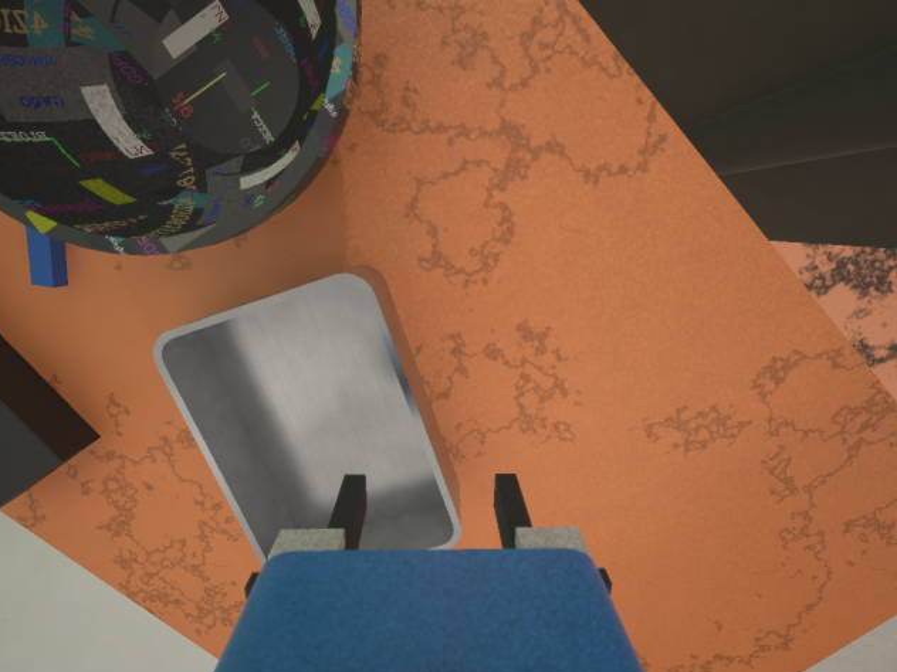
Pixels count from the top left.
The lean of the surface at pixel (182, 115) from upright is 90 deg.
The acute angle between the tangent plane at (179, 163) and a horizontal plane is 51 deg.
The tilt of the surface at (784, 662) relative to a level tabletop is 0 deg.
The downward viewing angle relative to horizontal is 75 deg.
